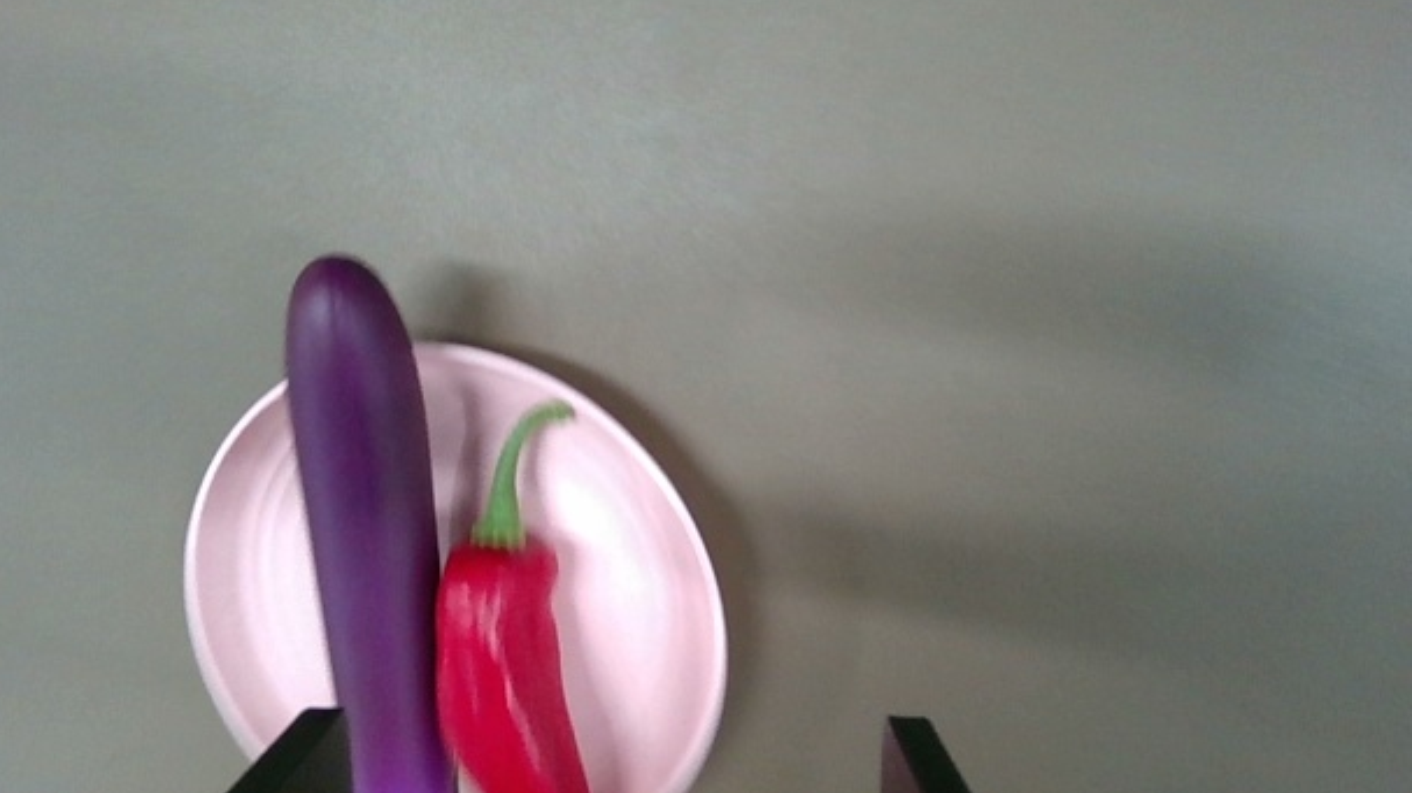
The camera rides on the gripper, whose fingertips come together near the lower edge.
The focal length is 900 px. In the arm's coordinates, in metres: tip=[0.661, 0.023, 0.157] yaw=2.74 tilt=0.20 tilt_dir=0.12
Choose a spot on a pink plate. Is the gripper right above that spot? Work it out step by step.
Pink plate: pixel (633, 629)
Where the gripper would land: (722, 528)
Gap right in the picture ≈ -0.031 m
Gap up in the picture ≈ -0.036 m
Picture right, in the arm's axes = (cos(yaw), sin(yaw)) = (cos(2.74), sin(2.74)) = (-0.920, 0.391)
Picture up, in the arm's axes = (-sin(yaw), cos(yaw)) = (-0.391, -0.920)
Move = gap right · picture right + gap up · picture up = -0.031 · (-0.920, 0.391) + (-0.036) · (-0.391, -0.920) = (0.043, 0.021) m
Target = tip + move = (0.661, 0.023) + (0.043, 0.021) = (0.704, 0.044) m
Length of the move = √(0.043² + 0.021²) = 0.048 m
Lined up (within 0.02 m)? 0.048 ≥ 0.02, so no
